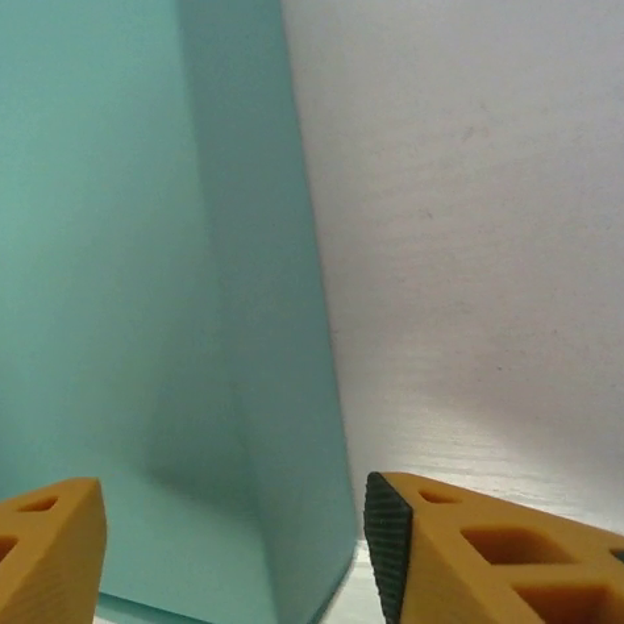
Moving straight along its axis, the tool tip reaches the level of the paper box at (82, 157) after 0.03 m.
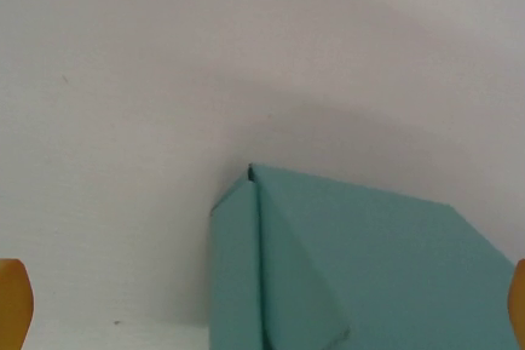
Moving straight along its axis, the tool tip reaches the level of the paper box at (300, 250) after 0.06 m.
